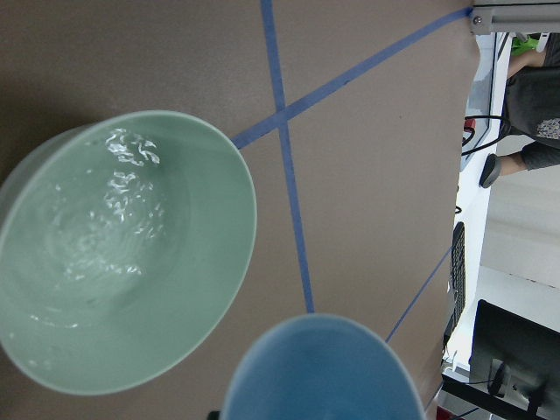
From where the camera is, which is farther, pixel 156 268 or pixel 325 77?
pixel 325 77

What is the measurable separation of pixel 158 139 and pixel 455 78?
0.456m

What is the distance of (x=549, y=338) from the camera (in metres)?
0.809

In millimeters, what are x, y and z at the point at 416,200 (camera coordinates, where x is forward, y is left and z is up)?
(523, -177, 10)

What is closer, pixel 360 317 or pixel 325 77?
pixel 325 77

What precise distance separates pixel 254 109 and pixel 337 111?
98mm

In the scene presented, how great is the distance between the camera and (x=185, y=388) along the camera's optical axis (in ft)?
0.878

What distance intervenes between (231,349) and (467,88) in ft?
1.610

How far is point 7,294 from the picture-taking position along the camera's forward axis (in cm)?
16.4

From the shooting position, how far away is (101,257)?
0.194 metres

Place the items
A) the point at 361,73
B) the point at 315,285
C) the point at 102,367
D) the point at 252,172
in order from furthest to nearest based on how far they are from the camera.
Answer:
1. the point at 315,285
2. the point at 361,73
3. the point at 252,172
4. the point at 102,367

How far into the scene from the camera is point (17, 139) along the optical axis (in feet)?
0.519

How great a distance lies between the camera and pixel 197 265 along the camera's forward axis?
8.65 inches

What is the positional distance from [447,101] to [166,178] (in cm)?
43.2

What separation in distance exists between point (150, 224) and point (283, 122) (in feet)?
0.391

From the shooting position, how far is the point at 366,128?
0.372 m

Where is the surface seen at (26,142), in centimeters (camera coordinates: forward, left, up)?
(16.1, 10.1, 2.6)

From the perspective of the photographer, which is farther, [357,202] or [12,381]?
[357,202]

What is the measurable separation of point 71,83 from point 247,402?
0.503 feet

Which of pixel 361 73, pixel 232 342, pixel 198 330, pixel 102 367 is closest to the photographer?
pixel 102 367

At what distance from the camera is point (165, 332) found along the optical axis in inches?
7.90

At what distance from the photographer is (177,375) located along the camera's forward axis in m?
0.259

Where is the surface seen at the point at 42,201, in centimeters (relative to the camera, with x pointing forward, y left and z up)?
(16.8, 9.9, 0.3)
